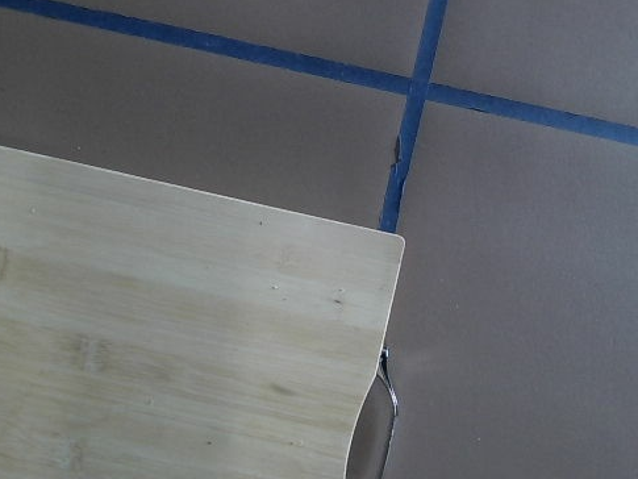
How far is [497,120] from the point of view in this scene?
35.8 cm

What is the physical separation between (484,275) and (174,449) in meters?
0.206

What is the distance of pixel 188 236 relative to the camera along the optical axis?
34.5 cm

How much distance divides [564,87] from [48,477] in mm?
375

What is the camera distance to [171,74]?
35.4cm

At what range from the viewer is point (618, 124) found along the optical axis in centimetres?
35.9

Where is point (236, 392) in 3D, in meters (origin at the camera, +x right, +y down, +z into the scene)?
(-0.047, 0.087, 0.346)

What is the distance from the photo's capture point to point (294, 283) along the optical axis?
34.6cm

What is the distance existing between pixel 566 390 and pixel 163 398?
0.236 metres

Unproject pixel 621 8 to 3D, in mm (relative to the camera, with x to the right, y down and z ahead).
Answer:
(178, -136, 358)

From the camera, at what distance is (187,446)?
0.346 metres

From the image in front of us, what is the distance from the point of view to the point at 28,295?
34.3cm

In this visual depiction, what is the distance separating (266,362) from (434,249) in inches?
4.65

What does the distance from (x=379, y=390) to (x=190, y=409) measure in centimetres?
11.0

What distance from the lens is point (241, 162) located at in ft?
1.167

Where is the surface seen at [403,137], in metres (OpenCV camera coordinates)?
(0.049, -0.060, 0.357)

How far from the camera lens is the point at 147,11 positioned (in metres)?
0.354

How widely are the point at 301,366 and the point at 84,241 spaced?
0.464 feet
